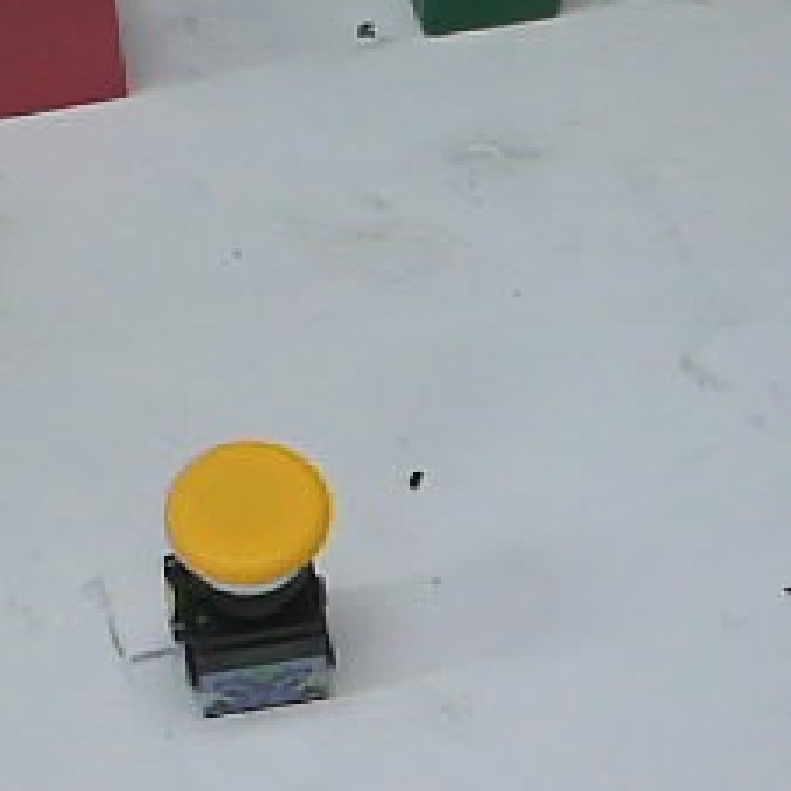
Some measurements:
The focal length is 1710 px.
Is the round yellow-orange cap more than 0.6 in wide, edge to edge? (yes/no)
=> Yes
